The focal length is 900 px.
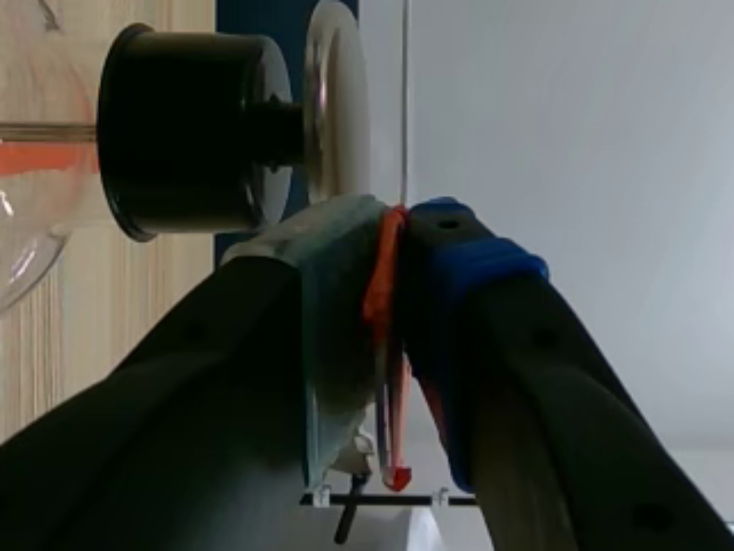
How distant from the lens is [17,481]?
0.232 ft

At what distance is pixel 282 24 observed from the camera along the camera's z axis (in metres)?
0.60

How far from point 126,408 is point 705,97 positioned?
137.5 centimetres

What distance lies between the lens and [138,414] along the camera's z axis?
78 millimetres

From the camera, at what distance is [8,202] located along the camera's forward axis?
159 mm

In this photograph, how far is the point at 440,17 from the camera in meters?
1.25

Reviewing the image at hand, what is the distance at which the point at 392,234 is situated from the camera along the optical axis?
12.3 cm

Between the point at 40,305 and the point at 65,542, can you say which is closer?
the point at 65,542

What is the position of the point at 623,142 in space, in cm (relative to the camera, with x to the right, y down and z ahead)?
(42.1, -21.8, 142.3)

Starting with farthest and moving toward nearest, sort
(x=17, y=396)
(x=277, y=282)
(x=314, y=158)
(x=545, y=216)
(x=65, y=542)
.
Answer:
(x=545, y=216), (x=17, y=396), (x=314, y=158), (x=277, y=282), (x=65, y=542)

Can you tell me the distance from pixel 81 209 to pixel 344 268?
69 mm

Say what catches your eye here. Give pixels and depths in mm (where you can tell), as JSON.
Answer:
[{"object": "thin flat strip", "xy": [408, 85]}, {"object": "disc", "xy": [332, 108], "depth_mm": 149}]

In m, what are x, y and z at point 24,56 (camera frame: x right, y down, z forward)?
(-0.058, -0.037, 0.156)

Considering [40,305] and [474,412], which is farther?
[40,305]

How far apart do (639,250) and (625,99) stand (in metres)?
0.43

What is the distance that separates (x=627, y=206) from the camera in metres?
1.57

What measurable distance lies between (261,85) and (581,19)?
3.805ft

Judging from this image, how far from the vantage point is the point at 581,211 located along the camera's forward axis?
160.2 centimetres
